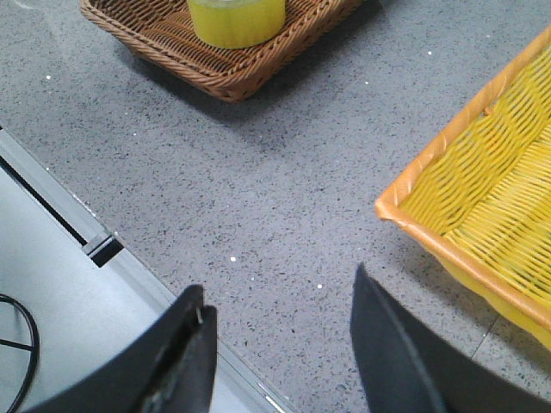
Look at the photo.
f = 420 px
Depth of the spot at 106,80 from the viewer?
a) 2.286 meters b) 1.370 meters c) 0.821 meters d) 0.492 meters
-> d
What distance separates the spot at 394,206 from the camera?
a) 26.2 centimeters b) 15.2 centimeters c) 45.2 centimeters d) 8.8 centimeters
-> a
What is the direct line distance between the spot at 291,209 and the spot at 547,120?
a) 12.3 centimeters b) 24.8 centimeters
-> b
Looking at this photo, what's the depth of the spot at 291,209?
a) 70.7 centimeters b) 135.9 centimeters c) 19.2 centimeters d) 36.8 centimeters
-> d
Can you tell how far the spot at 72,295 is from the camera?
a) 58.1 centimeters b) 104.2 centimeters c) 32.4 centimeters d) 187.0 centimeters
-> b
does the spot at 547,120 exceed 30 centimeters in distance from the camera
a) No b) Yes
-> b
